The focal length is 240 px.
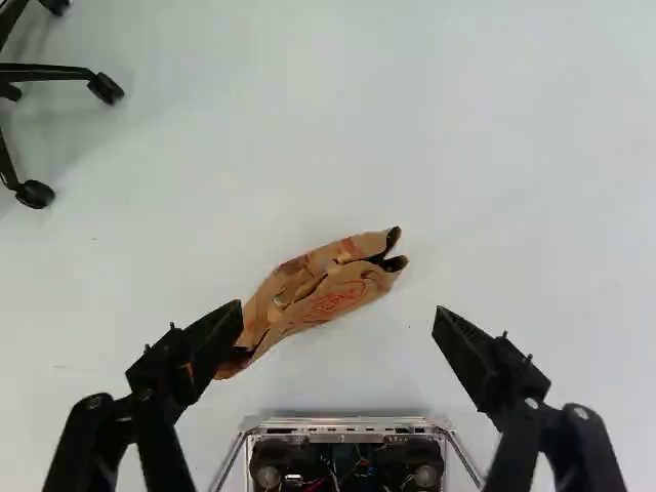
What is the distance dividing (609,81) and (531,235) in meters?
0.523

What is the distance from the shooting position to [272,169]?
709 millimetres

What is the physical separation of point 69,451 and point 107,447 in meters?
0.018

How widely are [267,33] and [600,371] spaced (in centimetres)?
140.2

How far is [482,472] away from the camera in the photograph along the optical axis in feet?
2.309

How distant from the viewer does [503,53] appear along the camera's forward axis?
69.0cm

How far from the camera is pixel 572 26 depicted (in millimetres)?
682

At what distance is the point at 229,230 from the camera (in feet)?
2.338

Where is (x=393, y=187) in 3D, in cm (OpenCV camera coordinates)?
(15.9, -19.6, 70.4)

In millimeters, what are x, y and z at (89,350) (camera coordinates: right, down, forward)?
(-752, 289, 723)

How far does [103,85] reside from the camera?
657 mm

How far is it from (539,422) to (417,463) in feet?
2.148

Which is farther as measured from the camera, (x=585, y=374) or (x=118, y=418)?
(x=585, y=374)

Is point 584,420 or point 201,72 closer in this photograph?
point 584,420

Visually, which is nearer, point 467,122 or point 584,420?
point 584,420

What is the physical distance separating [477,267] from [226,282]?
72.8 cm

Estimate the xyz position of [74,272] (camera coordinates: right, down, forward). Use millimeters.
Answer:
(-796, 52, 722)

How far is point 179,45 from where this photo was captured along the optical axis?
2.327 feet

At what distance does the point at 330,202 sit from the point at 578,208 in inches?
28.28

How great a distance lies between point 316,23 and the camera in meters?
0.701

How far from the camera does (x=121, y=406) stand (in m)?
0.102
